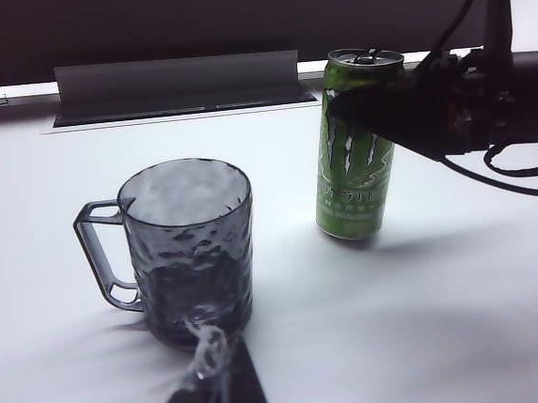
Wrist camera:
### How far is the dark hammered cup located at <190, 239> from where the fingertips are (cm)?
13.2

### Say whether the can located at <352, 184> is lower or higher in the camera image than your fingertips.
higher

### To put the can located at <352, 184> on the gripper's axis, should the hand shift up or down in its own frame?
down

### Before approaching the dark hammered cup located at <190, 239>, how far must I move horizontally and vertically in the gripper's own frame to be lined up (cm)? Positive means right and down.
[-3.2, 5.6]

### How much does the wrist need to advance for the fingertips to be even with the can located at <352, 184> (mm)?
218

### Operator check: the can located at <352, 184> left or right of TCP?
right

